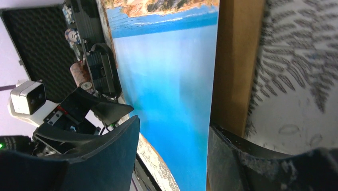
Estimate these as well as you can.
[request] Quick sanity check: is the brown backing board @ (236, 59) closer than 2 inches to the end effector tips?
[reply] no
